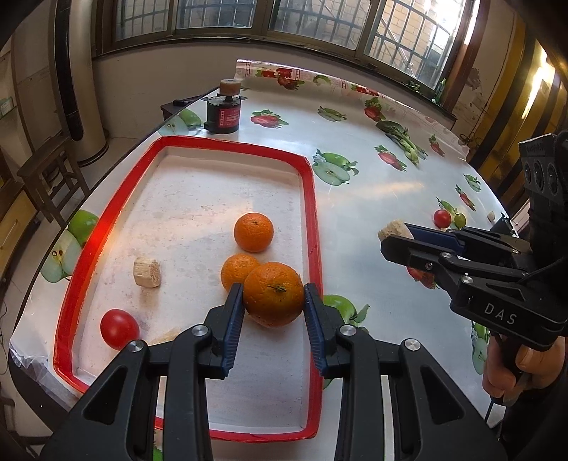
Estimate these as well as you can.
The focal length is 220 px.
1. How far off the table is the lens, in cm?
It's 18.1 cm up.
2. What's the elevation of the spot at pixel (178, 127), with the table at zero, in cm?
Its height is 1.5 cm.
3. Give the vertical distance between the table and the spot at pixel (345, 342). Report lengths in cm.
Its height is 10.3 cm.
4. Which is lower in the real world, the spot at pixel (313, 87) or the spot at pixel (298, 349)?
The spot at pixel (298, 349) is lower.
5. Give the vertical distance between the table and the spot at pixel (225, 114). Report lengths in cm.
Its height is 3.7 cm.
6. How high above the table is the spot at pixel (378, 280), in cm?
It's 0.0 cm up.
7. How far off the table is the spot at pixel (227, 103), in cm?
Its height is 5.4 cm.
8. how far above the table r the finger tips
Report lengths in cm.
I'd estimate 5.7 cm.
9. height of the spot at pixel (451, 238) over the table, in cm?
Its height is 10.3 cm.
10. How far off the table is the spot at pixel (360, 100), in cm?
It's 3.8 cm up.
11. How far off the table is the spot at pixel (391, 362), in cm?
It's 11.2 cm up.
